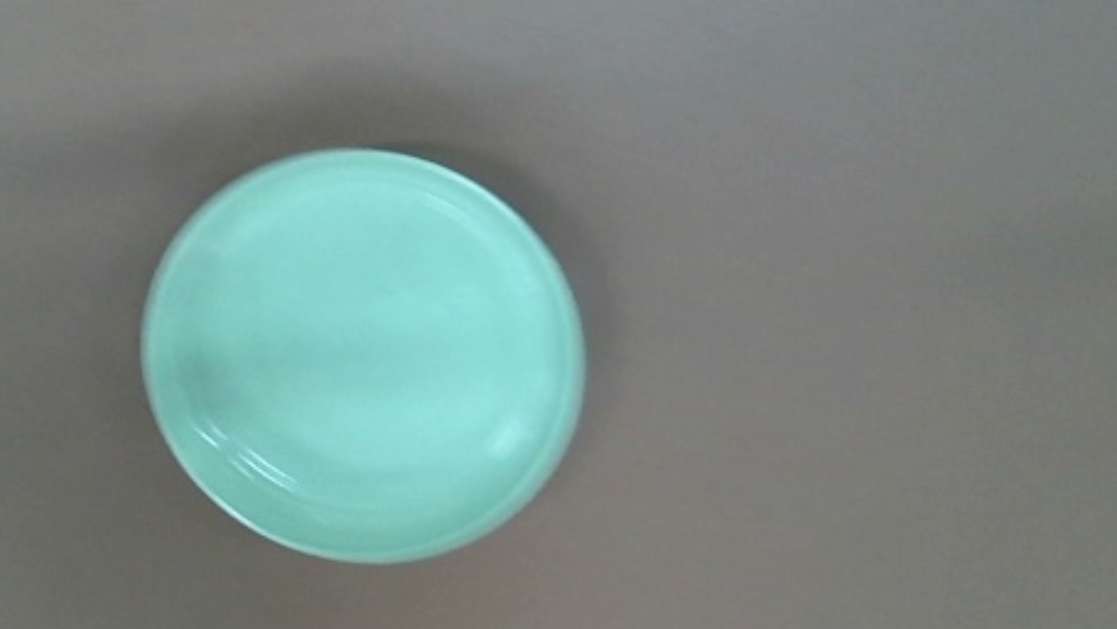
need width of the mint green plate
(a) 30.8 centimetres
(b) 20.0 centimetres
b
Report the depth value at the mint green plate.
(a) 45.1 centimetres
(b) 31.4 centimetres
a
